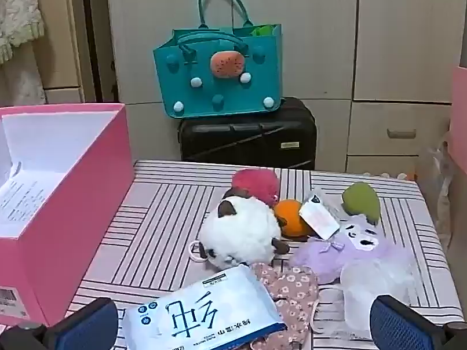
Of the pair the box at (9, 215) and the wipes pack at (227, 309), the one farther out is the box.
For the white plush at (244, 236), the width is 74 millimetres.
In camera coordinates, the white plush at (244, 236) has a depth of 379 millimetres.
